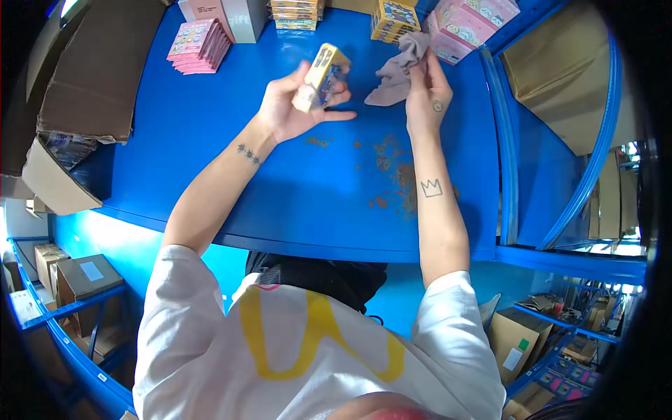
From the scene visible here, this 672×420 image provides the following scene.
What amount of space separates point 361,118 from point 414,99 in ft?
0.347

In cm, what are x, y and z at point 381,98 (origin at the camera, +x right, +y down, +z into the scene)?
(8.6, -14.9, 29.4)

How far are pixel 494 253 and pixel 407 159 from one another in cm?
30.3

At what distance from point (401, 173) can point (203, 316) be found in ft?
1.158

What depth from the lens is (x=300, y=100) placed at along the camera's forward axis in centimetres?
21.9

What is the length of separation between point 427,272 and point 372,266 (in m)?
0.254

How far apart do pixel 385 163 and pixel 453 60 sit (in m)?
0.312

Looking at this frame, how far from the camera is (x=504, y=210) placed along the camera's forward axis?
1.158ft

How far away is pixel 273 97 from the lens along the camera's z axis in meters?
0.238

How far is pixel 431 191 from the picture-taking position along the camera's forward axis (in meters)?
0.277

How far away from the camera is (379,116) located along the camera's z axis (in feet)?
1.092

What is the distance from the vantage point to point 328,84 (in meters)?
0.234

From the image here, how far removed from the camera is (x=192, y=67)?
0.276 m

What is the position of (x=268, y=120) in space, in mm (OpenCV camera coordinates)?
(-72, -99, 256)

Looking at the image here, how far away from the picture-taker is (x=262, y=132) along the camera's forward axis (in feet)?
0.865

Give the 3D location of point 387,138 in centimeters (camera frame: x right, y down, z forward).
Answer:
(10.3, -9.7, 33.4)

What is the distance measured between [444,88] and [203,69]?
0.387m

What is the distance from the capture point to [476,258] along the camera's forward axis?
355 millimetres
